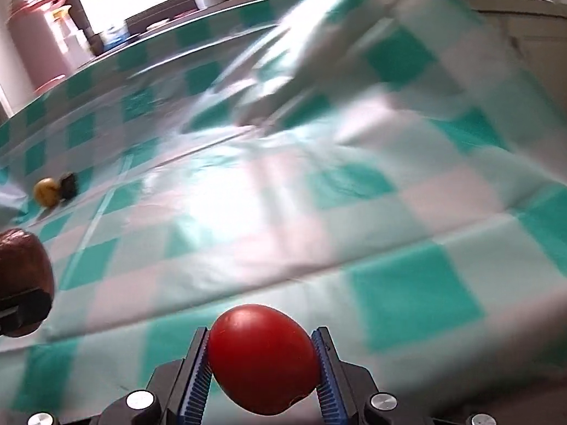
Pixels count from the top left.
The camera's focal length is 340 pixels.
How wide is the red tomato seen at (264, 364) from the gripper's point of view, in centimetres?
3.2
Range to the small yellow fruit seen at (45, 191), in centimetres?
42.5
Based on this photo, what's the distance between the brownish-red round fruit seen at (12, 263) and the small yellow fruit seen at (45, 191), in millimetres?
350
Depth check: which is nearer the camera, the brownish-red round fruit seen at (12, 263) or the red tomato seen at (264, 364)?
red tomato
